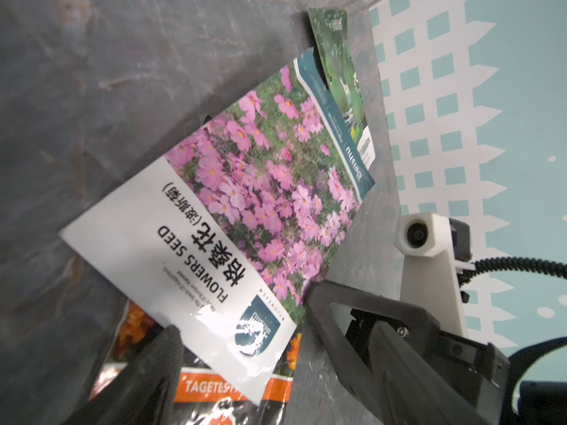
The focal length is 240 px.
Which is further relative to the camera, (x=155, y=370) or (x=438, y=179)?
(x=438, y=179)

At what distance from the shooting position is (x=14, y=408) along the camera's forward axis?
0.203 feet

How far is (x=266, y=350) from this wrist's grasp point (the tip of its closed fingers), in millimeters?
40

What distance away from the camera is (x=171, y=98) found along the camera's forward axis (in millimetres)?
103

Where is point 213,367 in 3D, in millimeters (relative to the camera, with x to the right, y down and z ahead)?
(-31, 64, 105)

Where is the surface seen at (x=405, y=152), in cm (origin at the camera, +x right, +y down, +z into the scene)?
(24.4, -11.4, 48.5)

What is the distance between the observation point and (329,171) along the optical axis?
0.579 feet

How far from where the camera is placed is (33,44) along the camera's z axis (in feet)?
0.223

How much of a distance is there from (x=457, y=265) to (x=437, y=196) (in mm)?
348

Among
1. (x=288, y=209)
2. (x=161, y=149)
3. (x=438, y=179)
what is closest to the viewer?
(x=161, y=149)

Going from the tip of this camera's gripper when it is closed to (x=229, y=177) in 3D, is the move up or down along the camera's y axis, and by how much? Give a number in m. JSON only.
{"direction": "up", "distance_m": 0.064}

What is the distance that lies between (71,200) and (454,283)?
0.220 metres

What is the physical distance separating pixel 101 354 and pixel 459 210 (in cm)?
55.8

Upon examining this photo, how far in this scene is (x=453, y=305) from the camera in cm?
17.0

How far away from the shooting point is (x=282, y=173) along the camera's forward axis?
142 mm

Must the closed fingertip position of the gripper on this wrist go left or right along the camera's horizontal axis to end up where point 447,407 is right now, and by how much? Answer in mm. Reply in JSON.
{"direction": "right", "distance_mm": 44}

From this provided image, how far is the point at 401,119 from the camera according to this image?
0.470 m

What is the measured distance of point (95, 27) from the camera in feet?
0.268

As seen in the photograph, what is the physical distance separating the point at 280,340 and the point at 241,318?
3.5cm

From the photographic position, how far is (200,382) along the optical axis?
0.330ft

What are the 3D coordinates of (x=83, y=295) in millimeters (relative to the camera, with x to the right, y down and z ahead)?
(-65, 25, 75)

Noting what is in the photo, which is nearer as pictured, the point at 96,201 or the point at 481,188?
the point at 96,201

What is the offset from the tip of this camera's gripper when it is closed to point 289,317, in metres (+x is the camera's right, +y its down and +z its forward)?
(0.007, 0.011, 0.048)

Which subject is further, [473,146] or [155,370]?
[473,146]

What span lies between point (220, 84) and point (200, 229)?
0.250 feet

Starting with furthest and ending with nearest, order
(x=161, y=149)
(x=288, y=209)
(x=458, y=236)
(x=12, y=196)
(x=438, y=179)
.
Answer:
(x=438, y=179) > (x=458, y=236) > (x=288, y=209) > (x=161, y=149) > (x=12, y=196)
